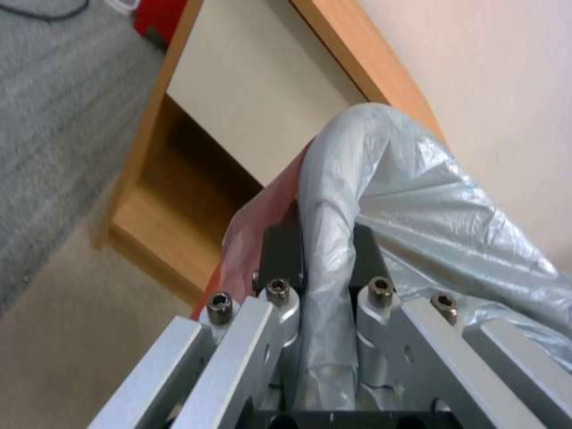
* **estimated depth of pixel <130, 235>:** 45.4 centimetres
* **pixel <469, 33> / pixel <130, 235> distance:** 68.1 centimetres
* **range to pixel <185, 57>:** 30.2 centimetres
